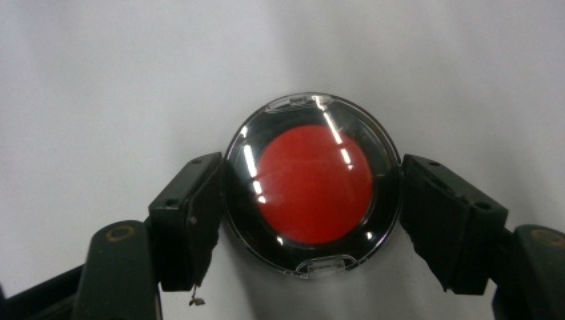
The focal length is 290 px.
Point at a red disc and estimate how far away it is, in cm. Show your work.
Position in the image: (312, 183)
Opposite edges: (271, 226), (354, 143)
Apparent size = √((354 - 271)² + (226 - 143)²) = 117 px
Actual size ≈ 3.5 cm
Distance = focal length · actual size / apparent size = 290 · 3.5 / 117 = 8.7 cm
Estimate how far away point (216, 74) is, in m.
0.109
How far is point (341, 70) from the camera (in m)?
0.109
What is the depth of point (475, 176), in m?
0.106
